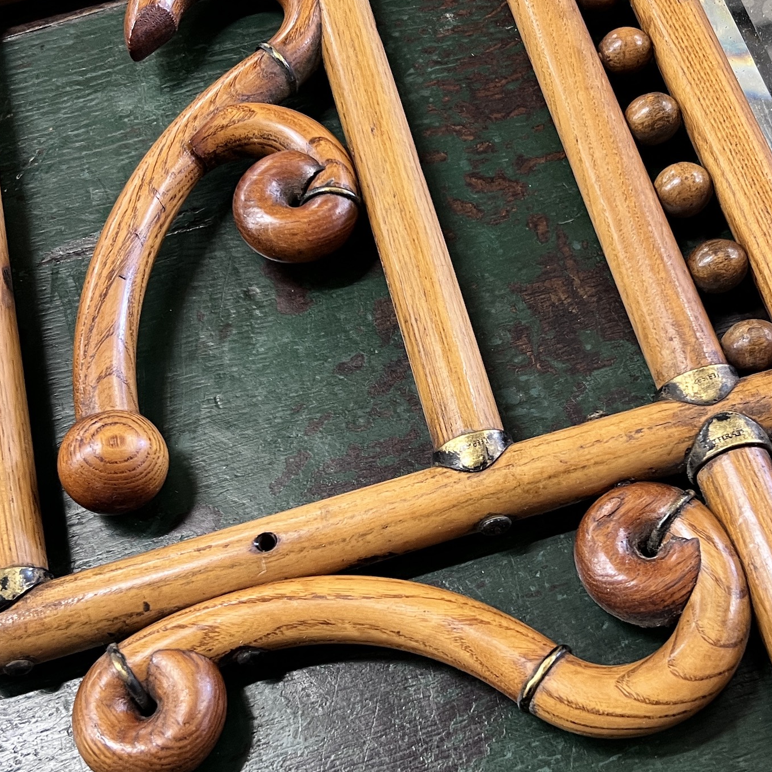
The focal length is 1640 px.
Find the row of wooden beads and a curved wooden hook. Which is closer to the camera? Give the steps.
Row of wooden beads: pixel (649, 108), depth: about 71.3 cm
Curved wooden hook: pixel (438, 636), depth: about 62.1 cm
Compare the depths: 62.1 < 71.3
Closer: curved wooden hook
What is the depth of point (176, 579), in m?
0.630
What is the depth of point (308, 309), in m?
0.732
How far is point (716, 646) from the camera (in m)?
0.604
